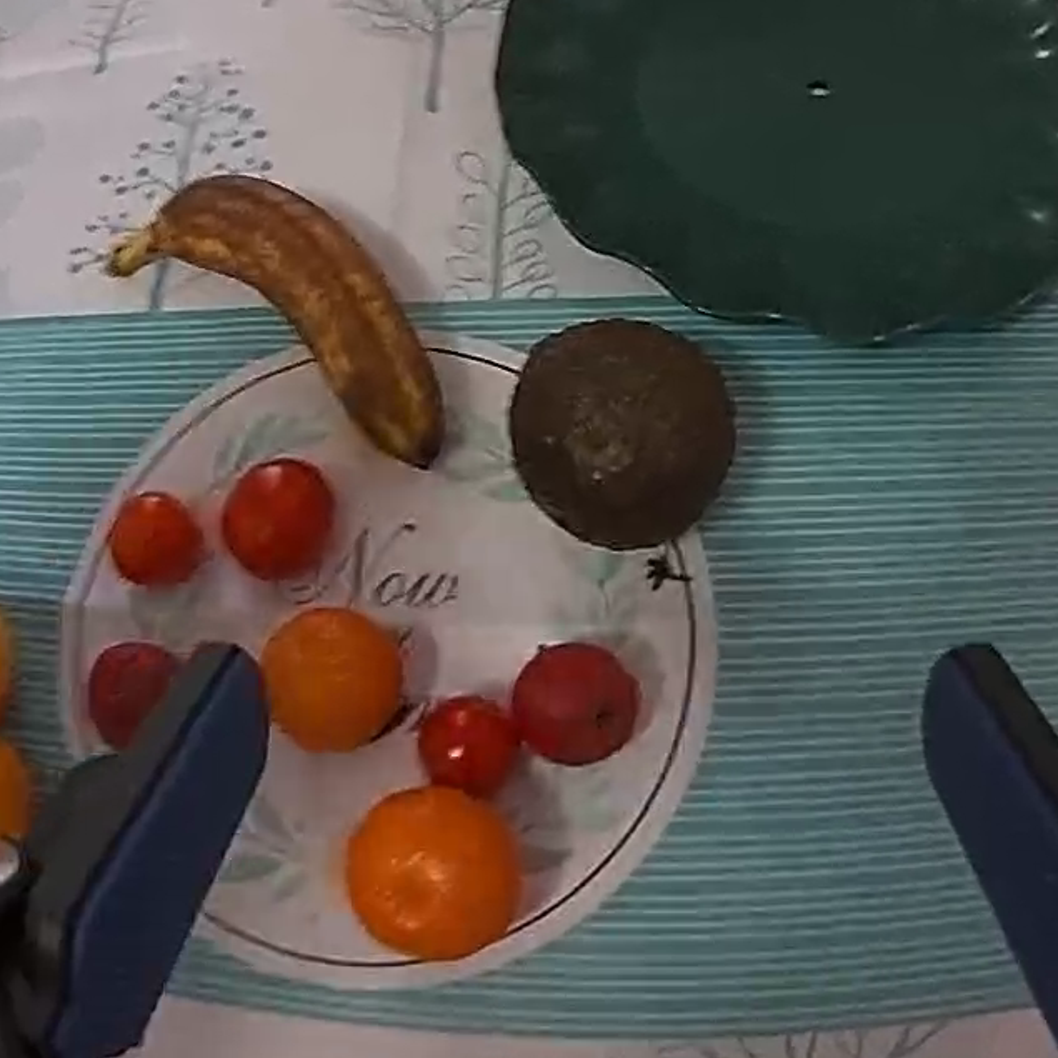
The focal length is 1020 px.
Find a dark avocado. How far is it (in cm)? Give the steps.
Pixel: (623, 432)
Endpoints: (621, 319), (621, 547)
Size in the image = 547 - 319 = 228 px
True size ≈ 6.1 cm
Depth = focal length * true size / size in the image = 1020 * 6.1 / 228 = 27.3 cm
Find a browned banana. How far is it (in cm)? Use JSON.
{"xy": [244, 230], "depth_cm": 32.4}
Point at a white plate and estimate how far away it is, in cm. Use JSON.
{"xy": [447, 553], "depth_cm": 30.1}
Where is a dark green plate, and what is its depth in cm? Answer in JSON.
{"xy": [837, 109], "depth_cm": 36.7}
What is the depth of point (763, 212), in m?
0.35
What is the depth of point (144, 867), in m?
0.08
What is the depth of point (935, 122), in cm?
36.2
